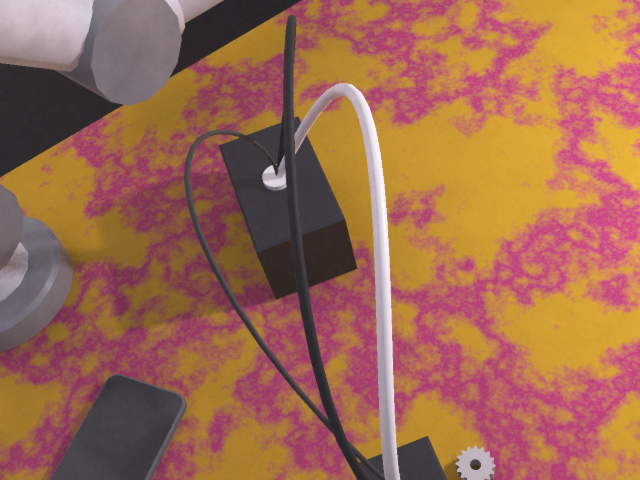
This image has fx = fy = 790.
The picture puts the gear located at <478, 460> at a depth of 57.0 centimetres.
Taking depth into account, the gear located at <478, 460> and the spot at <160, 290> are 32.1 centimetres apart.
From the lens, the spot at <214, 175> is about 78.7 centimetres away.
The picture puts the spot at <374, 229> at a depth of 41.7 centimetres.
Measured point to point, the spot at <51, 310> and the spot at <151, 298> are 9.0 centimetres apart.
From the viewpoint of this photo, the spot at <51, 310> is 71.0 centimetres away.
